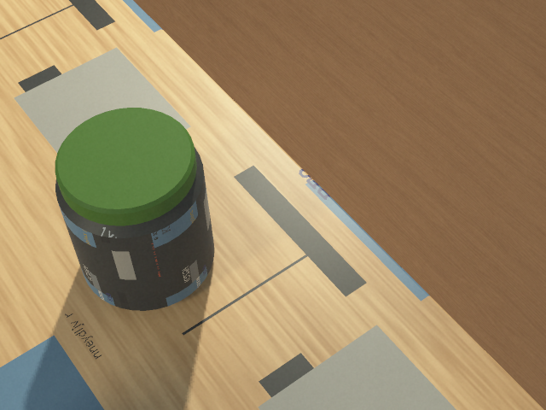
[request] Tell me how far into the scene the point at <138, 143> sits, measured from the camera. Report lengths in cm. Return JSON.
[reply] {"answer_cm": 53.8}
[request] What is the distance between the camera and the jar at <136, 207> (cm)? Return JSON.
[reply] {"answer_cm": 50.9}
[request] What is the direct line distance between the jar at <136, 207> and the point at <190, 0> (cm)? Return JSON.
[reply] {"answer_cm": 173.2}
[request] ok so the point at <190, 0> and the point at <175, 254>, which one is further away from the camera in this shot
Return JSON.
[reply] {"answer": "point at <190, 0>"}
